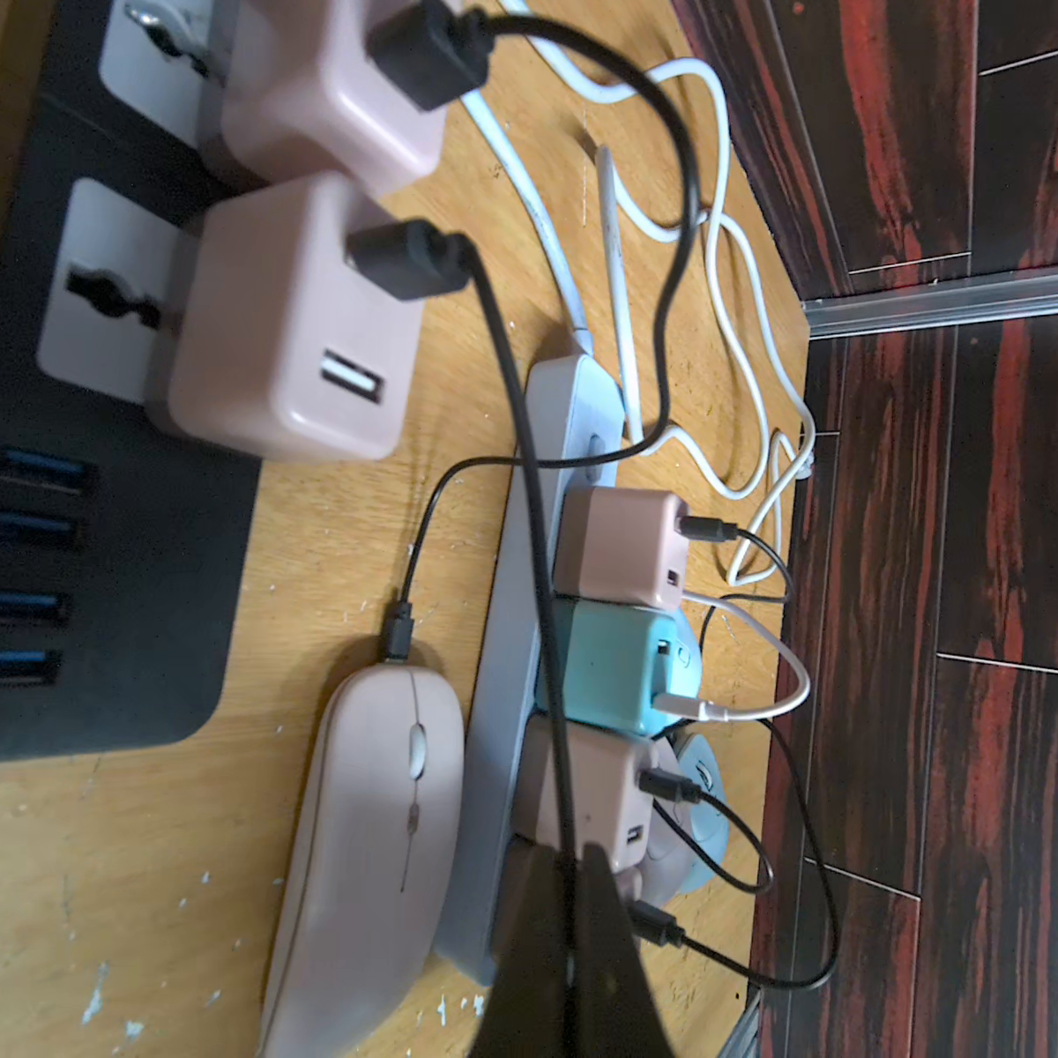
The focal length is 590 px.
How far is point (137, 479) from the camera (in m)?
0.111
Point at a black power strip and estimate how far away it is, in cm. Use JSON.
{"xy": [55, 592], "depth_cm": 10.3}
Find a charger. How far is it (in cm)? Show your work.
Pixel: (285, 380)
Edge pixels: (189, 287), (417, 343)
Size in the image = √((417 − 189)² + (343 − 287)²) = 235 px
Physical size ≈ 4.1 cm
Depth = focal length × physical size ÷ size in the image = 590 × 4.1 ÷ 235 = 10.3 cm
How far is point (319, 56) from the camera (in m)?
0.093
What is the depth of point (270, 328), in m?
0.096
